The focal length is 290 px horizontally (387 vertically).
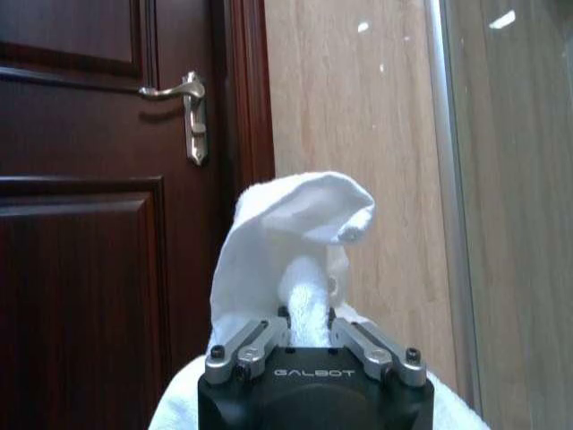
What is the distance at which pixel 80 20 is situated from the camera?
54.5 centimetres

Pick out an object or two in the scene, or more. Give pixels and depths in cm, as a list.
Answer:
- towel (295,241): 20.6 cm

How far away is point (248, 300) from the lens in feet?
0.683

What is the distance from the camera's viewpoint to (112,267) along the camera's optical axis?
542mm

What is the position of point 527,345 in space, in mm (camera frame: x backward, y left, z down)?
(-879, -715, 293)

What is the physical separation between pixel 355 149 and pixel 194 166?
0.358m

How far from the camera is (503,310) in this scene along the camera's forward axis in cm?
84.6

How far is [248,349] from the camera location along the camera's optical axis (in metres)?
0.142

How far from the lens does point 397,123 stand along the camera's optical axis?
740 millimetres

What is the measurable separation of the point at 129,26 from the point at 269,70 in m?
0.283

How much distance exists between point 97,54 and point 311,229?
56.7 centimetres

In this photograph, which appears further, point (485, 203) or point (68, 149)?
point (485, 203)

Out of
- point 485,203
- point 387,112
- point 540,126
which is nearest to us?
point 387,112

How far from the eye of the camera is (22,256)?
489mm

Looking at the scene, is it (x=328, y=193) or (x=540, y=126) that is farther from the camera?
(x=540, y=126)

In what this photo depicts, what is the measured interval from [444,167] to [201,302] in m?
0.668

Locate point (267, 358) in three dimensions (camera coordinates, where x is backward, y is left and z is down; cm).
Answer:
(-14.7, 1.2, 5.4)

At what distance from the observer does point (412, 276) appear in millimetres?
720
